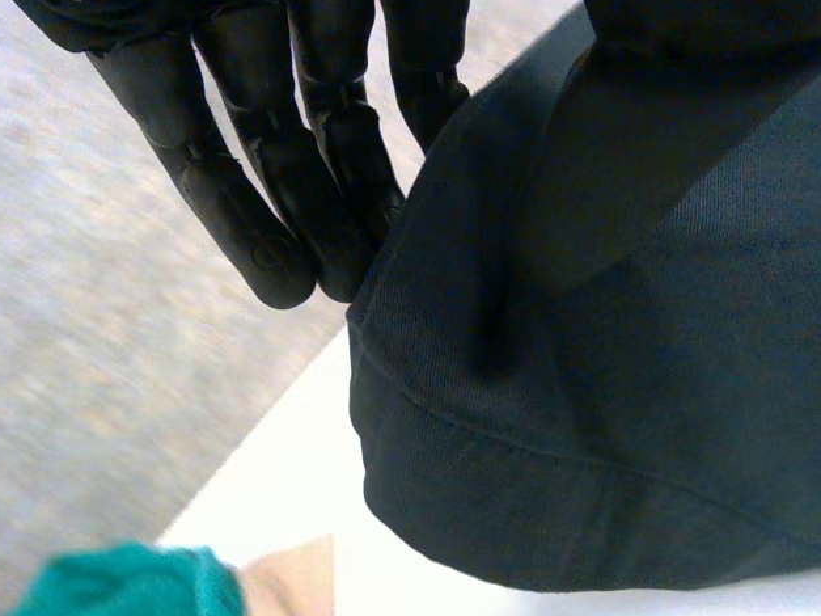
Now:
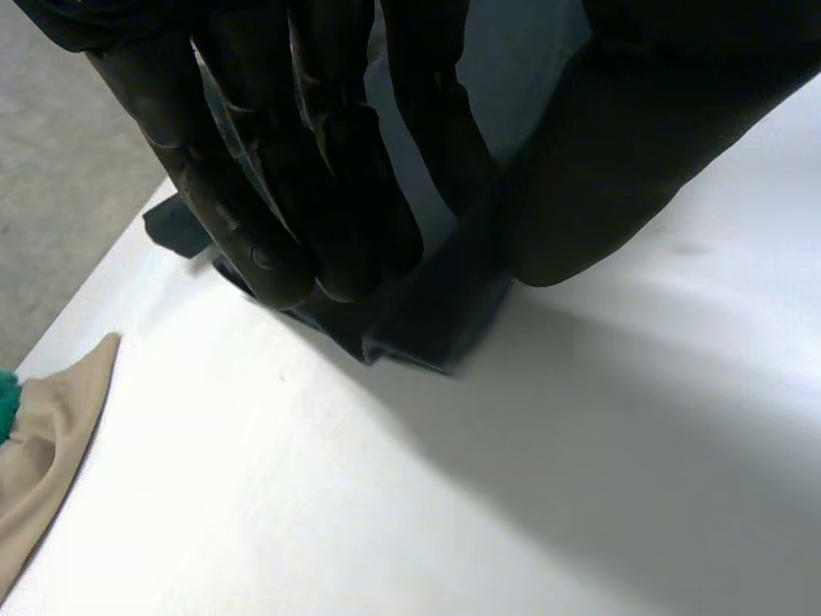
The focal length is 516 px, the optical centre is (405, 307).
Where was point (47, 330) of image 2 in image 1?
[217, 478]
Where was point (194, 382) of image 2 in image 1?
out of view
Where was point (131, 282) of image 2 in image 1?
[332, 453]
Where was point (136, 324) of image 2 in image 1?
[359, 517]
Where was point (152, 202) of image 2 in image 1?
[334, 356]
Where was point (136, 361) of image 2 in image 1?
[373, 571]
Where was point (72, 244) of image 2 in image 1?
[255, 392]
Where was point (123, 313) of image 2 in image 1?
[333, 494]
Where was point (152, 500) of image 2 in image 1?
out of view
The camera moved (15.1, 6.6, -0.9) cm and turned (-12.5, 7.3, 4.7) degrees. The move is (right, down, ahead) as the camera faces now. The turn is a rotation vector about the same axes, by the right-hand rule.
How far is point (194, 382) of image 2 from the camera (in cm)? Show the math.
In image 1: out of view, so can't triangulate
Depth ~ 33.0 cm
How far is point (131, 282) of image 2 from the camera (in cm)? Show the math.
In image 1: (332, 453)
Lens distortion: small
With the camera's turn undone = (332, 453) rotated by (12.5, -7.3, -4.7) degrees = (275, 347)
Shift in x = 275 - 131 = 144 px
Pixels from centre = 275 - 405 = -130 px
Depth = (focal length * move right - pixels from centre * move ahead) / shift = (516 * 15.1 - (-130) * (-0.9)) / 144 = (7791.6 - 117) / 144 = 7674.6 / 144 = 53.3 cm
